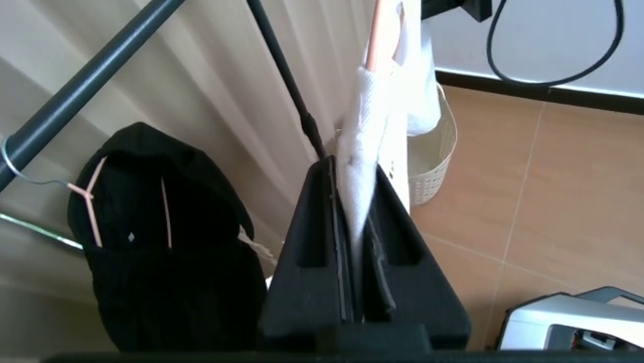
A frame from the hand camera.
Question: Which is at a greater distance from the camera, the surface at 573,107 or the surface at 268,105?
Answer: The surface at 573,107.

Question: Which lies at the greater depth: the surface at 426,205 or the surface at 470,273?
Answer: The surface at 426,205.

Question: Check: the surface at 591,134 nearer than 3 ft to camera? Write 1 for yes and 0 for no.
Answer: 0

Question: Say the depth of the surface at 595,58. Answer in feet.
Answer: 4.0 ft.

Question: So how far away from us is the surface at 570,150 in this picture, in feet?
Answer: 4.3 ft.

